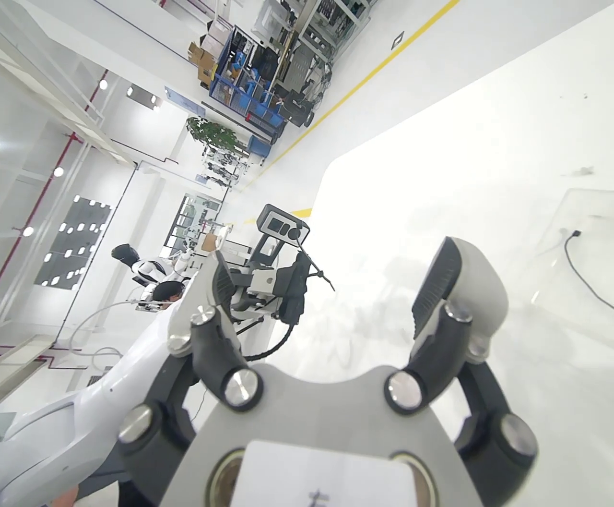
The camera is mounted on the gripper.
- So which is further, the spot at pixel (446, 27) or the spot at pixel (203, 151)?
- The spot at pixel (203, 151), it's more distant.
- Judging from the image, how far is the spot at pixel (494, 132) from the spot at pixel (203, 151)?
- Straight line: 6.42 m.
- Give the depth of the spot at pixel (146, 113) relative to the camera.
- The spot at pixel (146, 113) sits about 5.18 m away.
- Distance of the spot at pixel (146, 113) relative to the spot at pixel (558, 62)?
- That's roughly 7.33 m.
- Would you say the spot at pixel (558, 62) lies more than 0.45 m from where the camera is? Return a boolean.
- false
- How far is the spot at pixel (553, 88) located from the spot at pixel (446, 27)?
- approx 1.95 m
